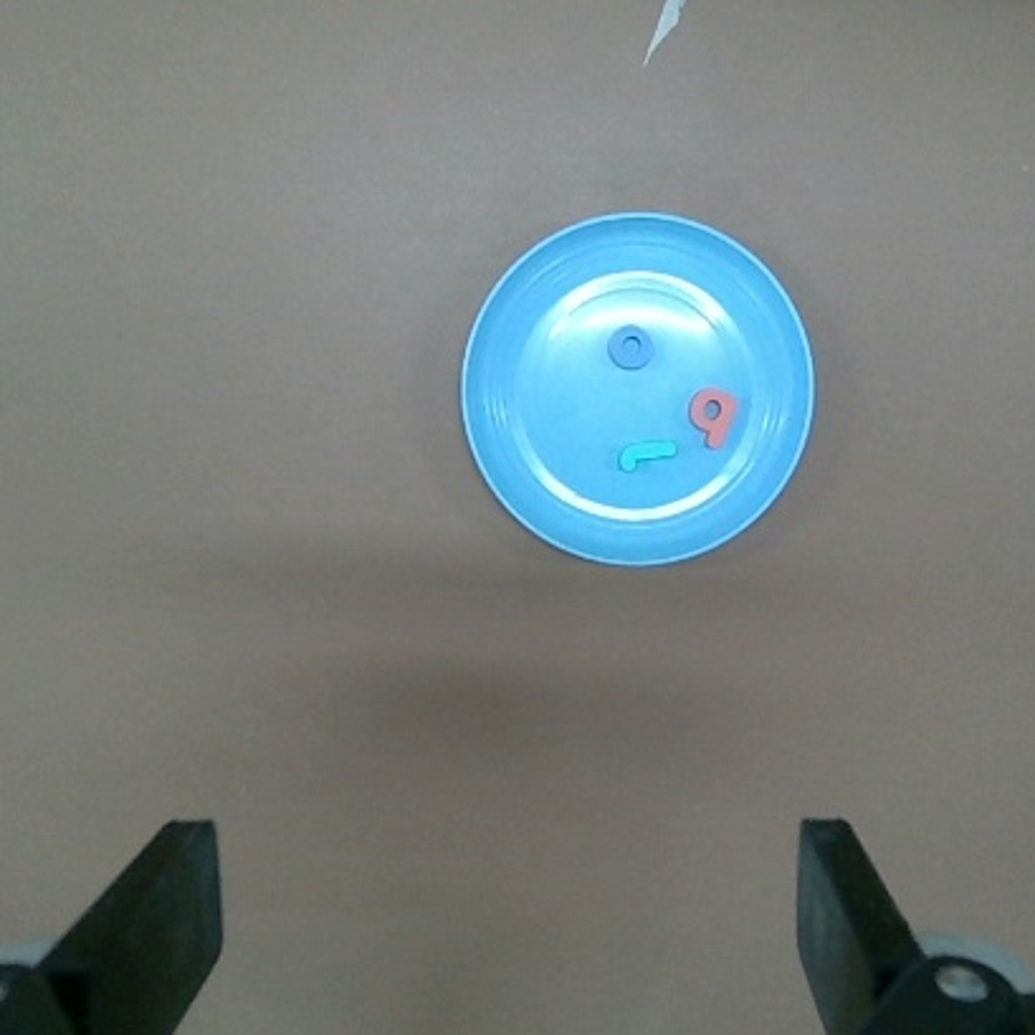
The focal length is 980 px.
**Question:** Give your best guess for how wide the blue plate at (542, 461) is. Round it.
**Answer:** 20 cm

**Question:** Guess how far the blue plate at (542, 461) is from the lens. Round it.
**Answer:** 57 cm

